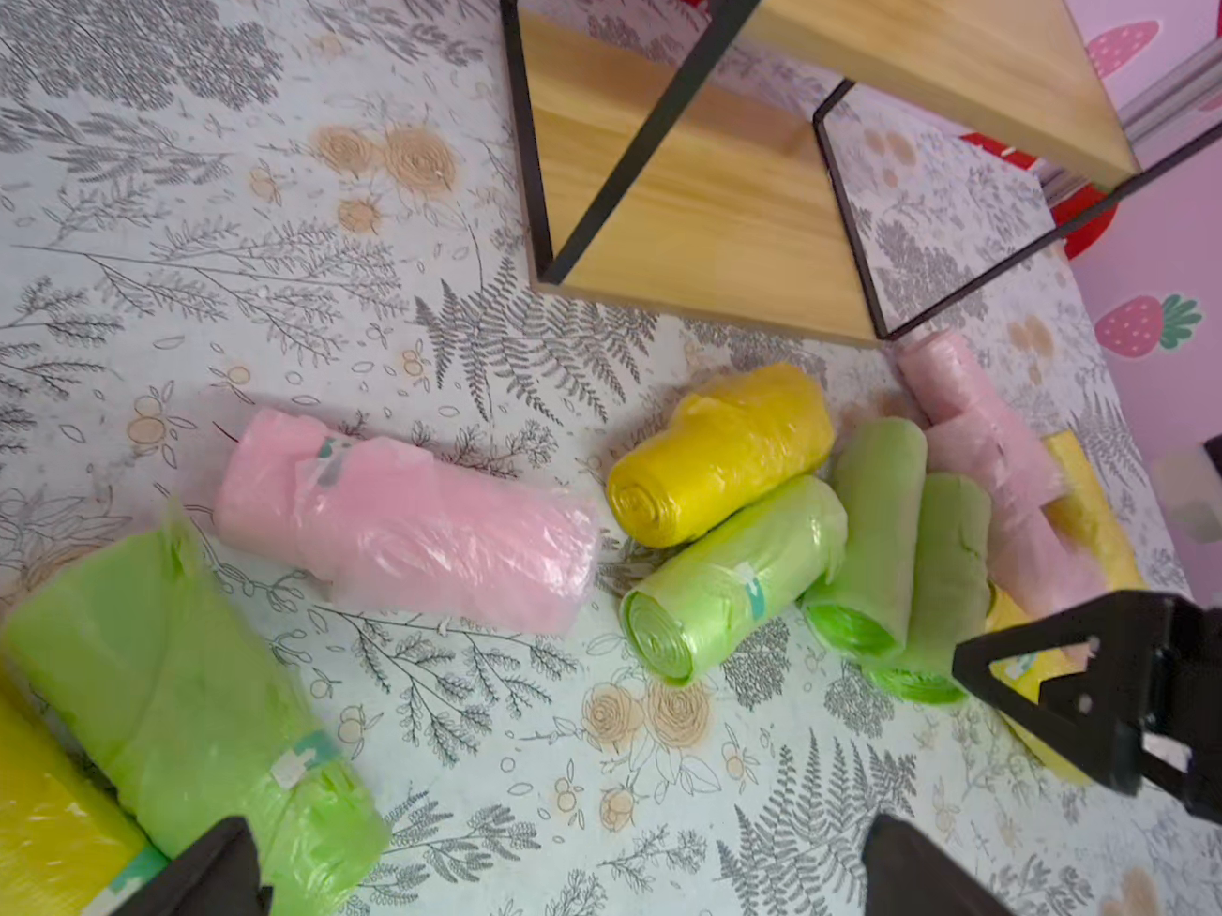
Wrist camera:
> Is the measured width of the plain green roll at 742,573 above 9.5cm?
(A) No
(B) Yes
A
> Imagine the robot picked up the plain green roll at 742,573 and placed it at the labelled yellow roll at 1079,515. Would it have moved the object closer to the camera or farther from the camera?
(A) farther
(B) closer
A
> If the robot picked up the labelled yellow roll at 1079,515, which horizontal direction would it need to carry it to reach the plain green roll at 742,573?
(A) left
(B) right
A
